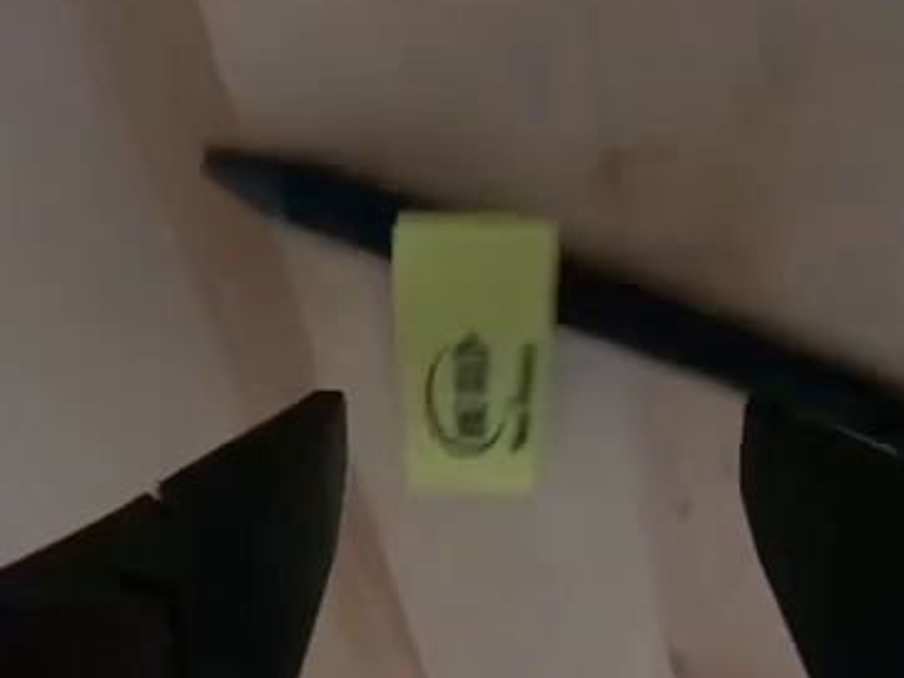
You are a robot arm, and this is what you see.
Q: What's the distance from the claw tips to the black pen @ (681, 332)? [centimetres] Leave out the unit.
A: 2.9
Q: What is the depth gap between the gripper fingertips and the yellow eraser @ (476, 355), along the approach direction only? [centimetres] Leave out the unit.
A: 1.1
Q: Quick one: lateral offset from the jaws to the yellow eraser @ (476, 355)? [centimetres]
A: left: 1.1
